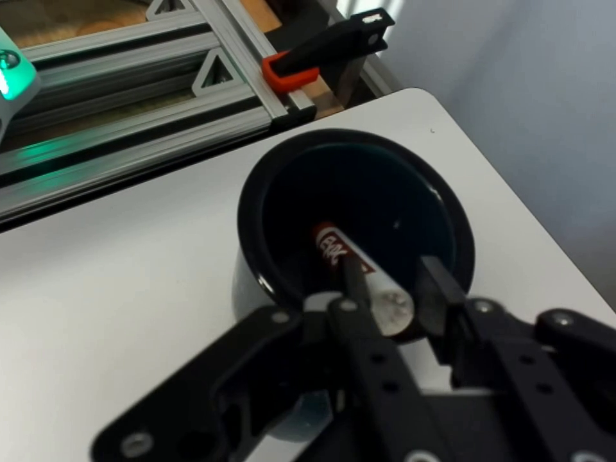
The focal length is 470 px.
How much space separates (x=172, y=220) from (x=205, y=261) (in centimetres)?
3.3

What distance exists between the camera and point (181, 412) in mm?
87

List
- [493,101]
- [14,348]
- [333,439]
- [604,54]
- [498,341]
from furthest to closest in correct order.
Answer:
[493,101] → [604,54] → [14,348] → [498,341] → [333,439]

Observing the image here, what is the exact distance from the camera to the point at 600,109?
94.3cm

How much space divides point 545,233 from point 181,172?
0.839ft

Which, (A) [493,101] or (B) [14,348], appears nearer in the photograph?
(B) [14,348]

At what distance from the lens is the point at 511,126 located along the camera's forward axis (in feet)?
3.72

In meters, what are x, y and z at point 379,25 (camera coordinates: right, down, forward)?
(0.053, -0.154, 0.354)

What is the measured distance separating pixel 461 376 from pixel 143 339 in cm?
17.3

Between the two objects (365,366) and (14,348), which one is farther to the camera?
(14,348)

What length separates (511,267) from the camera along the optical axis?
1.047ft

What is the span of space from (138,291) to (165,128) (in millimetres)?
112

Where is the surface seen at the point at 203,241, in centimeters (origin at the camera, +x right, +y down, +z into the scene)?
(-6.2, 0.6, 27.7)

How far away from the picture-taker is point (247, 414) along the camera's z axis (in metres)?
0.10

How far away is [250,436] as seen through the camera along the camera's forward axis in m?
0.10

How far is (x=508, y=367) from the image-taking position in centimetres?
9.4

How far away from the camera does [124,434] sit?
82 mm

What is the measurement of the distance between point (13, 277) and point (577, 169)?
1095 mm

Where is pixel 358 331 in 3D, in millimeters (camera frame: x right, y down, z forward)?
(12, 24, 112)

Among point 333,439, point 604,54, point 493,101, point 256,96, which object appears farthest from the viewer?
point 493,101

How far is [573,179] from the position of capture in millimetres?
1050

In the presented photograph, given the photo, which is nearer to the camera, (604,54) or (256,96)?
(256,96)

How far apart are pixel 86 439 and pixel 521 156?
3.764ft
